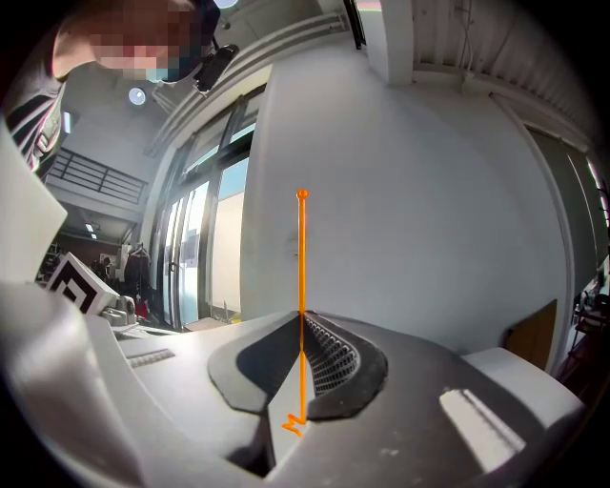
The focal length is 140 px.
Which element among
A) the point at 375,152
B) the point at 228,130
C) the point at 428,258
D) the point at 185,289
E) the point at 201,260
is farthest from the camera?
the point at 228,130

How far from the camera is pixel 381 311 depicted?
0.529 m

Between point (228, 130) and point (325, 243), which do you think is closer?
point (325, 243)

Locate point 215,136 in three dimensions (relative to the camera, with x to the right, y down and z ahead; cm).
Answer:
(-183.4, -214.4, 228.4)

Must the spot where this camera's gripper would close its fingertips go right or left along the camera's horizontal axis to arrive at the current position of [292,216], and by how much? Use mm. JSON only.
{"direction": "left", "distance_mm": 67}

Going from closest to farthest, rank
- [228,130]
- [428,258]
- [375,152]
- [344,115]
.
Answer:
1. [428,258]
2. [375,152]
3. [344,115]
4. [228,130]

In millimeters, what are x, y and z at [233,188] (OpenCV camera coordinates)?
(-825, -614, 1510)

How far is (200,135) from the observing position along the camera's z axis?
265.3cm

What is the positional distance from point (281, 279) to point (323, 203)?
17.72 inches

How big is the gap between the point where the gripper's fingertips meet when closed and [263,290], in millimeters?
728

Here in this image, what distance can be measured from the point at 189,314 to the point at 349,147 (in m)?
2.389

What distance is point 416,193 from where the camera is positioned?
21.64 inches

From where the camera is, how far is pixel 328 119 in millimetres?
799

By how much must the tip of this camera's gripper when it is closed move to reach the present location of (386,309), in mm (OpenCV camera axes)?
(344, 230, 417)

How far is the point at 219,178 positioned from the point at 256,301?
170.5 centimetres

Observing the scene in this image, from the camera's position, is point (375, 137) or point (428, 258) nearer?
point (428, 258)

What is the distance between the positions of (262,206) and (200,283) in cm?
123.1

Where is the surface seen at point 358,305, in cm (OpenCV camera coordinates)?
(22.9, 27.6, 57.1)

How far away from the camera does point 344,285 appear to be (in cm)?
61.2

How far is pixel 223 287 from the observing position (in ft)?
4.245

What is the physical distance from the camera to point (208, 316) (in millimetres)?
1313

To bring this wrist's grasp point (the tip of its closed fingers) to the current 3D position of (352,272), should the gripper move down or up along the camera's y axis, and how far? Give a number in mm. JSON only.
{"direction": "down", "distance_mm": 82}

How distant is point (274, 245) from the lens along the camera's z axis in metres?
0.788

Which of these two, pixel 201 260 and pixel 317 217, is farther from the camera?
pixel 201 260

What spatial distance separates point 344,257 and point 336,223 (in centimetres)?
16.7

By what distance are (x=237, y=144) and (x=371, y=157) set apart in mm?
1658

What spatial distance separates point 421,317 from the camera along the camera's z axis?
458 millimetres
